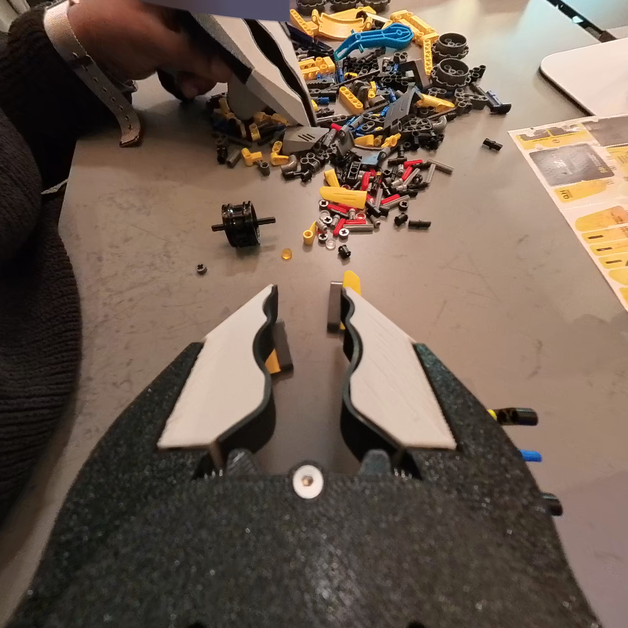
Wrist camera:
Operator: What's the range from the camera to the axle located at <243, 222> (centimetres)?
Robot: 18.3 centimetres.
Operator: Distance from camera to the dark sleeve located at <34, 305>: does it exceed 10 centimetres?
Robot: Yes.
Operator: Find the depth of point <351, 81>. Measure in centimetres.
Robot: 27.6 centimetres.
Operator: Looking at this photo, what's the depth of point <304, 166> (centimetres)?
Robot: 23.1 centimetres.
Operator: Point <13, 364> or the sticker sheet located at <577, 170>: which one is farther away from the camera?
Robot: The sticker sheet located at <577, 170>.
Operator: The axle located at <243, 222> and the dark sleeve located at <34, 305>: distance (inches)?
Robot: 6.0 inches.
